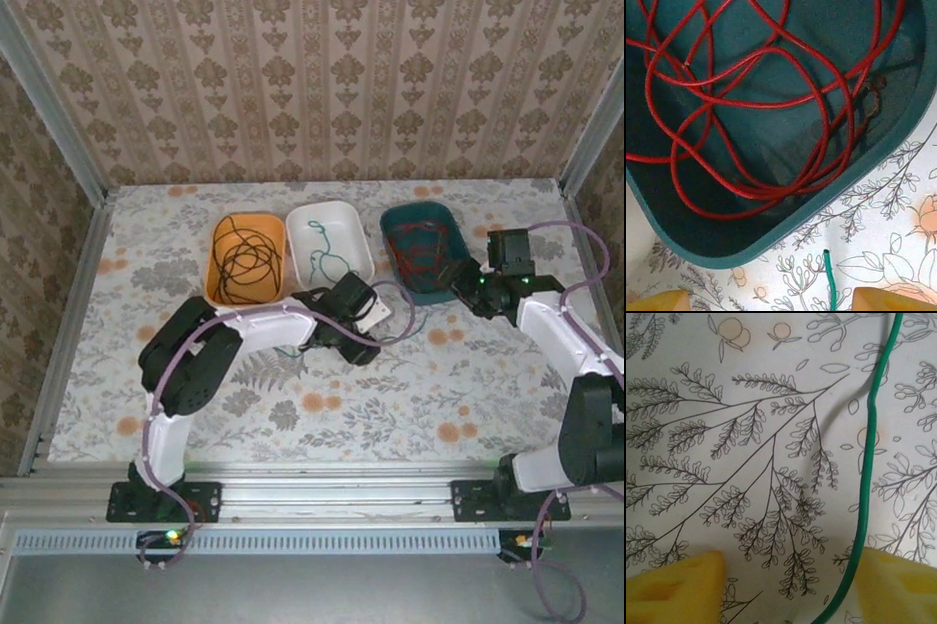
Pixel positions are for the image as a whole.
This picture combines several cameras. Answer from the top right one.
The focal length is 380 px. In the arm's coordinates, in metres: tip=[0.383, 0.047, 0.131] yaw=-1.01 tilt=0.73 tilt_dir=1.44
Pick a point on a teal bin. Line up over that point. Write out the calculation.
Teal bin: pixel (670, 208)
Where the gripper would land: (898, 232)
Error right in the picture ≈ -0.103 m
Error up in the picture ≈ 0.013 m
Picture right, in the arm's axes = (cos(yaw), sin(yaw)) = (cos(-1.01), sin(-1.01)) = (0.532, -0.847)
Picture up, in the arm's axes = (-sin(yaw), cos(yaw)) = (0.847, 0.532)
Move = error right × picture right + error up × picture up = -0.103 × (0.532, -0.847) + 0.013 × (0.847, 0.532) = (-0.044, 0.094) m
Goal = tip + move = (0.383, 0.047) + (-0.044, 0.094) = (0.339, 0.141) m
Distance to move = √((-0.044)² + 0.094²) = 0.104 m
Lined up already (within 0.02 m)? 0.104 ≥ 0.02, so no
